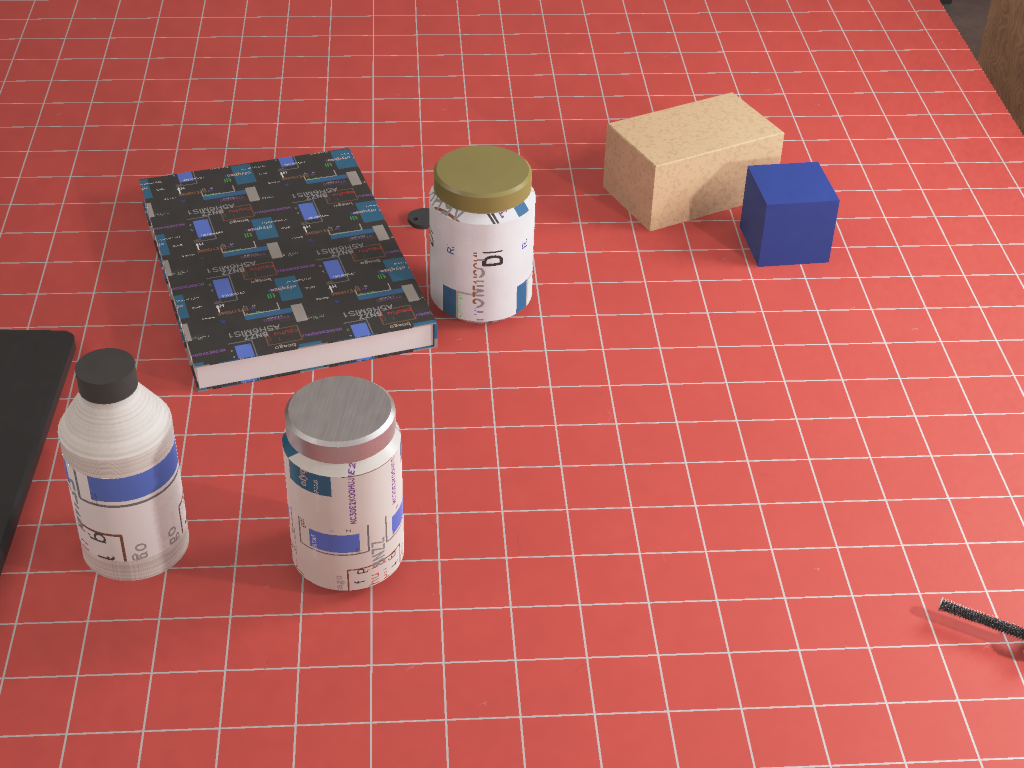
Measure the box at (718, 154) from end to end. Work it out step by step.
Real size ≈ 13.4 cm
Edge pixels: (603, 183), (783, 138)
Size in pixels = √((783 - 603)² + (183 - 138)²) = 186 px
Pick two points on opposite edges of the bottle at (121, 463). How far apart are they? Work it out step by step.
Real size ≈ 5.7 cm
Edge pixels: (66, 473), (177, 454)
Size in pixels = √((177 - 66)² + (473 - 454)²) = 113 px
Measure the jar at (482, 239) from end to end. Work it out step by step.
Real size ≈ 11.5 cm
Edge pixels: (482, 145), (482, 322)
Size in pixels = 322 - 145 = 177 px
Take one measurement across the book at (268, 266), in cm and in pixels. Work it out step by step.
Real size ≈ 15.7 cm
Edge pixels: (167, 286), (396, 243)
Size in pixels = √((396 - 167)² + (286 - 243)²) = 233 px
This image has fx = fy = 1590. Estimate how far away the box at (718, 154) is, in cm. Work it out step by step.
Distance from the camera = focal length × real size / size in pixels = 1590 × 13.4 / 186 = 114.5 cm
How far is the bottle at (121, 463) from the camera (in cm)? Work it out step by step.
Distance from the camera = focal length × real size / size in pixels = 1590 × 5.7 / 113 = 80.2 cm
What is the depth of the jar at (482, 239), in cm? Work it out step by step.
Distance from the camera = focal length × real size / size in pixels = 1590 × 11.5 / 177 = 103.3 cm
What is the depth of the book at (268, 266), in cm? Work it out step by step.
Distance from the camera = focal length × real size / size in pixels = 1590 × 15.7 / 233 = 107.1 cm
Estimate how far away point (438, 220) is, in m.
1.02
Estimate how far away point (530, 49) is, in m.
1.36
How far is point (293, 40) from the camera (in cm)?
136.8
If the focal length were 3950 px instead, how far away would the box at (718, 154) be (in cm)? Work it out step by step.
Distance from the camera = focal length × real size / size in pixels = 3950 × 13.4 / 186 = 284.6 cm
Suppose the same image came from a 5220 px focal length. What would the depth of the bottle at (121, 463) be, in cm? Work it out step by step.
Distance from the camera = focal length × real size / size in pixels = 5220 × 5.7 / 113 = 263.3 cm
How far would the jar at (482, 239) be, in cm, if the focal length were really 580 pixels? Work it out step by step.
Distance from the camera = focal length × real size / size in pixels = 580 × 11.5 / 177 = 37.7 cm
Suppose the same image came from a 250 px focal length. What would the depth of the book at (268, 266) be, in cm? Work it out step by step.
Distance from the camera = focal length × real size / size in pixels = 250 × 15.7 / 233 = 16.8 cm
